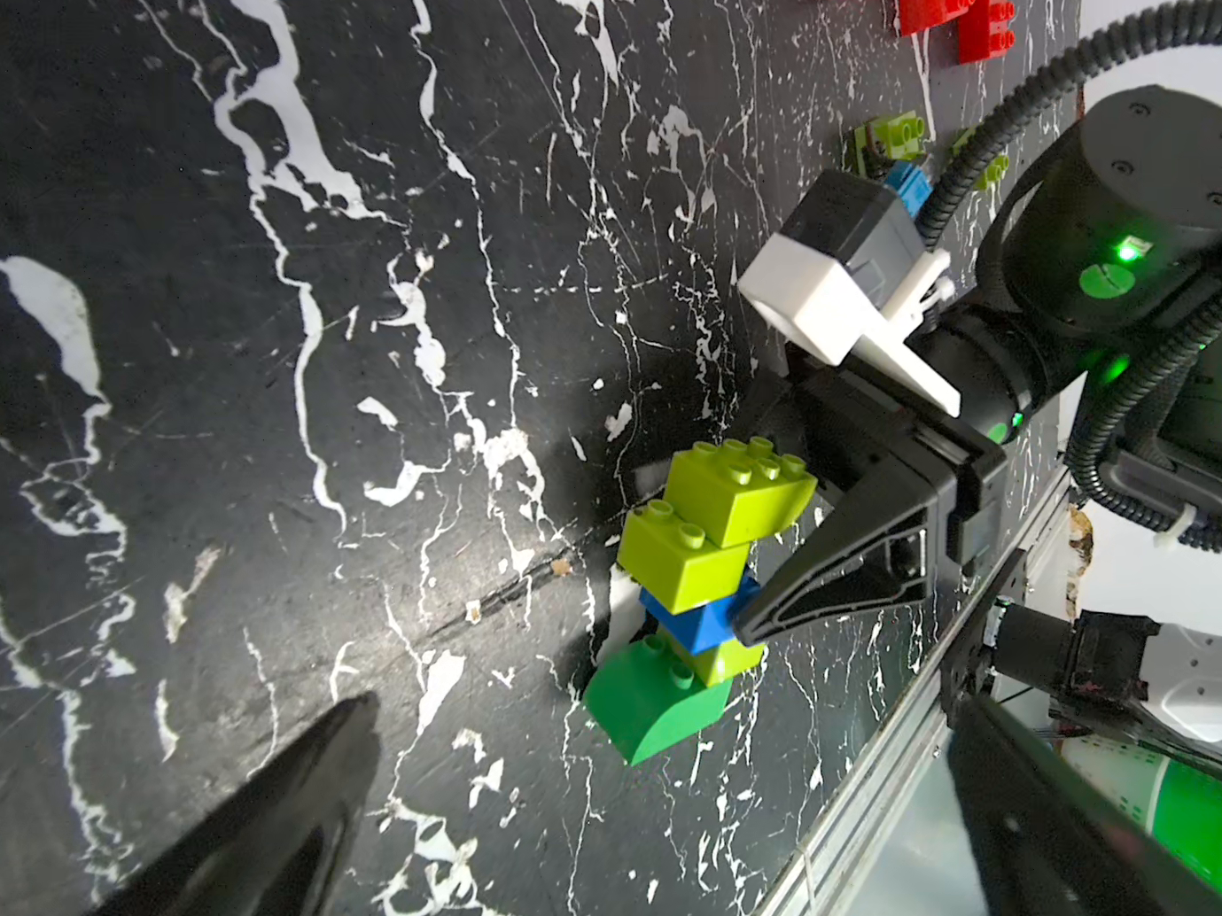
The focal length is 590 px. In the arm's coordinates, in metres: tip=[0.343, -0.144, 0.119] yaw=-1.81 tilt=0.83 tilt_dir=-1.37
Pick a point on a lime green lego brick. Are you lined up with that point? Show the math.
Lime green lego brick: pixel (739, 489)
Spot straight below the gripper: (408, 546)
Gap right in the image ≈ 0.082 m
Gap up in the image ≈ 0.009 m
Image right, in the arm's axes = (cos(yaw), sin(yaw)) = (cos(-1.81), sin(-1.81)) = (-0.237, -0.972)
Image up, in the arm's axes = (-sin(yaw), cos(yaw)) = (0.972, -0.237)
Move = gap right × image right + gap up × image up = 0.082 × (-0.237, -0.972) + 0.009 × (0.972, -0.237) = (-0.011, -0.082) m
New position = tip + move = (0.343, -0.144) + (-0.011, -0.082) = (0.332, -0.226) m
Distance to move = √((-0.011)² + (-0.082)²) = 0.083 m
Lined up (within 0.02 m)? 0.083 ≥ 0.02, so no
